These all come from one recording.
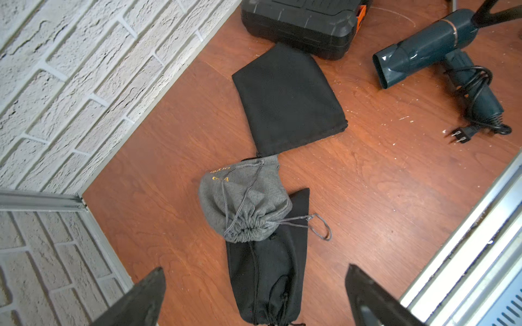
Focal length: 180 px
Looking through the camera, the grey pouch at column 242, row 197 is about 267 mm away.
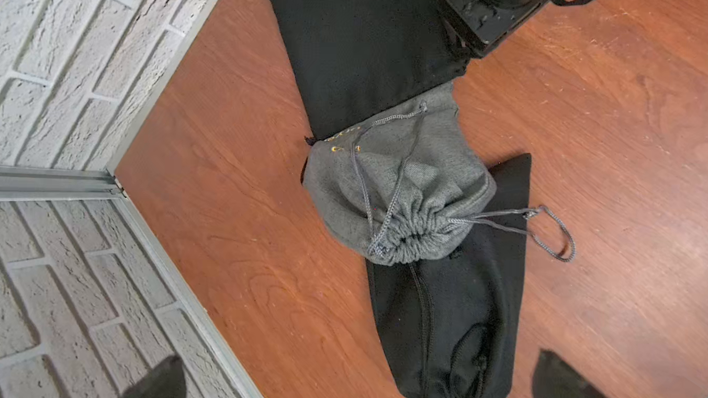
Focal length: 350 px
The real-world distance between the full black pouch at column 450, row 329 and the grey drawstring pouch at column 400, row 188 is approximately 127 mm.
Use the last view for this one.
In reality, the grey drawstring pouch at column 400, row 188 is 172 mm wide.
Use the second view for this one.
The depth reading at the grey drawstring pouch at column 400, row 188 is 333 mm.
